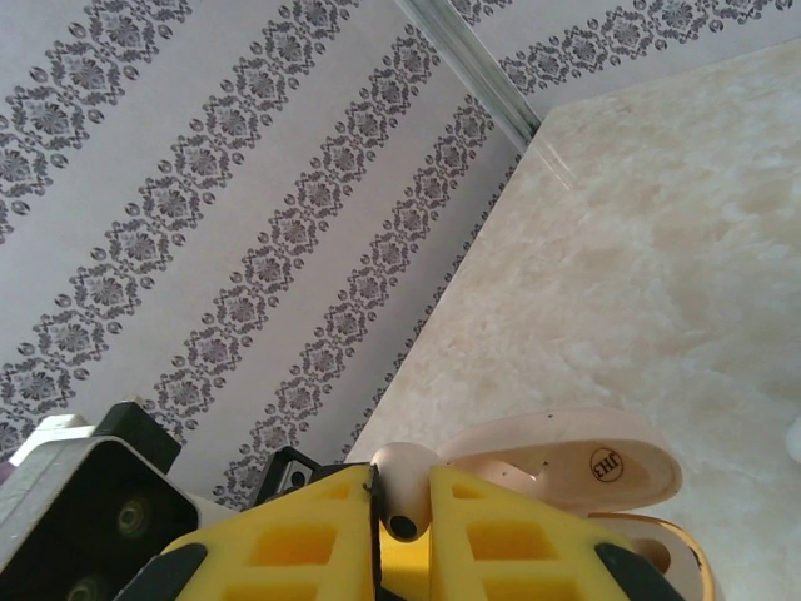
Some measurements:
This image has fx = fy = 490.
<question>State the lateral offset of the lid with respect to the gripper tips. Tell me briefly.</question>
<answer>Close to 43 millimeters right.</answer>
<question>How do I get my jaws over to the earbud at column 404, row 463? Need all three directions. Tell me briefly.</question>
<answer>0 millimeters right, 6 millimeters up and 1 millimeter forward to get there.</answer>
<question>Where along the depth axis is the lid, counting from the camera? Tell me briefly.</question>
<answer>Roughly 113 millimeters from the viewpoint.</answer>
